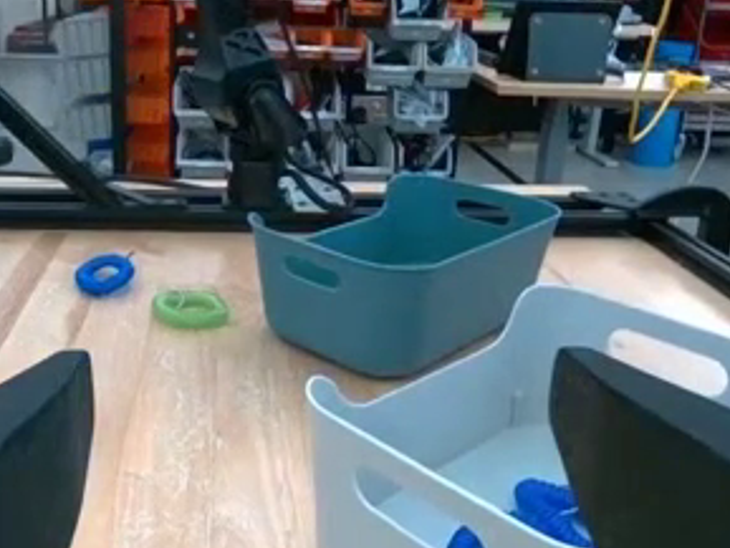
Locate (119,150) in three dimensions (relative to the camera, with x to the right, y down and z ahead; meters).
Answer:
(-0.839, -0.423, 2.663)

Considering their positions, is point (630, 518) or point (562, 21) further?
point (562, 21)

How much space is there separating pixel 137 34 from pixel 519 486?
2.45 metres

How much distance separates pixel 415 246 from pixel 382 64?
1.68 metres

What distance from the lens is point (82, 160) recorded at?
2.316 feet

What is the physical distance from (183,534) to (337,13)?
206.6 centimetres

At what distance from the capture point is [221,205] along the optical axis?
2.484 feet

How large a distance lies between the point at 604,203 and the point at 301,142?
0.985ft

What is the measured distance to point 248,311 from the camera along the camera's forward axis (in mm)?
577

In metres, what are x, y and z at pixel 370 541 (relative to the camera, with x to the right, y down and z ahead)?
(0.000, 0.101, 0.314)

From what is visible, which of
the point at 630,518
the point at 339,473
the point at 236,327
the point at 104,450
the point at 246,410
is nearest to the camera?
the point at 630,518

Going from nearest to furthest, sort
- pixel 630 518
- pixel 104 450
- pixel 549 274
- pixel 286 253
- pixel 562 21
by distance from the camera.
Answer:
pixel 630 518, pixel 104 450, pixel 286 253, pixel 549 274, pixel 562 21

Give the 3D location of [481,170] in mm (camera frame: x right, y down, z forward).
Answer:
(491, -458, 3663)

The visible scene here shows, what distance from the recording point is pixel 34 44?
180.72 inches

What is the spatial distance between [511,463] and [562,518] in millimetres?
54

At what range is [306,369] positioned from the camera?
19.88 inches

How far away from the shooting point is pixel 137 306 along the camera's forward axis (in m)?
0.57

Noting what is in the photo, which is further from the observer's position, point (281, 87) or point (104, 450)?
point (281, 87)

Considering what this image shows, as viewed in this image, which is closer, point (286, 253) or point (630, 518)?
point (630, 518)

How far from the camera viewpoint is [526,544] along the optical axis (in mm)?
257

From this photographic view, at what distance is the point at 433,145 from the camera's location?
7.778 feet

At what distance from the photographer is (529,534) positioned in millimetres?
255

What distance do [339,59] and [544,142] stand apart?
27.98 inches
